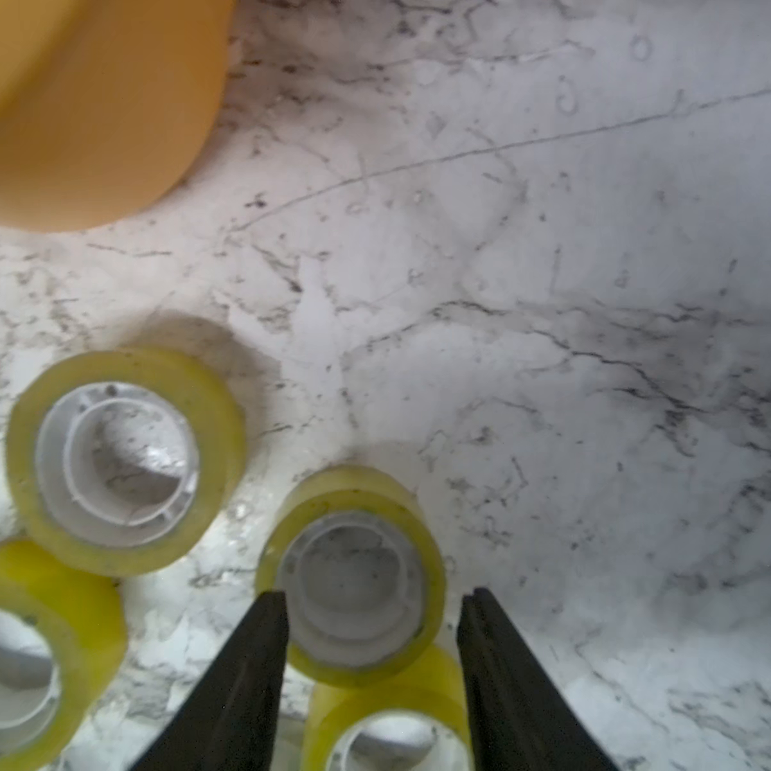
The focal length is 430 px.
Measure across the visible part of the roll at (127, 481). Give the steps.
Real size ≈ 4.8 cm
Opposite edges: (119, 349), (133, 574)
Apparent size = sqrt((133 - 119)^2 + (574 - 349)^2) = 225 px
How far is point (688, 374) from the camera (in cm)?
11.9
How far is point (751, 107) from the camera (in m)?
0.113
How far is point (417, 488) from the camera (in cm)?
11.9
